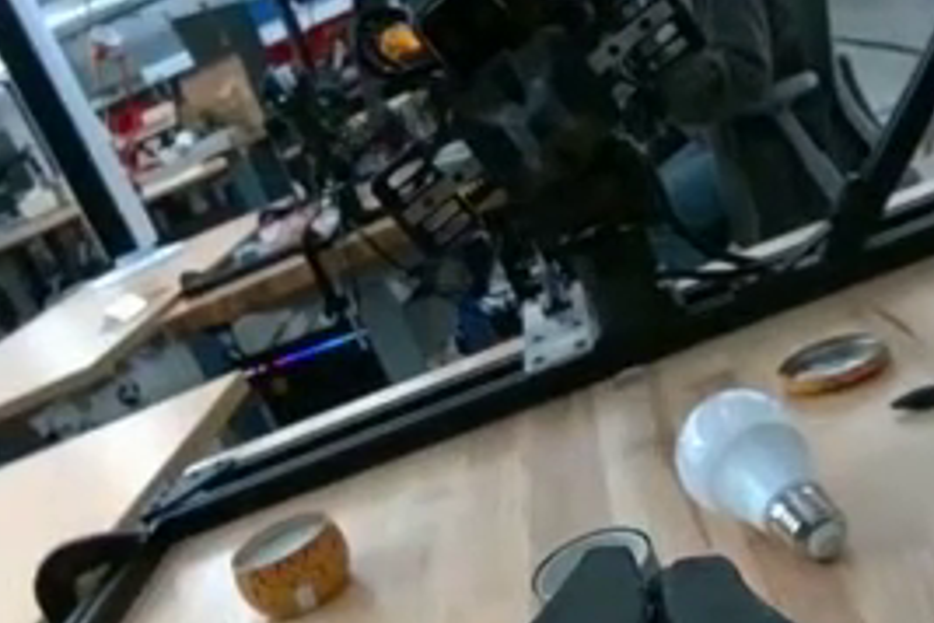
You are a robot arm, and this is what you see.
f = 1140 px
width of the lightbulb @ [743, 453]? 1.8 in.
Longest visible extent of the lightbulb @ [743, 453]? 2.7 in.
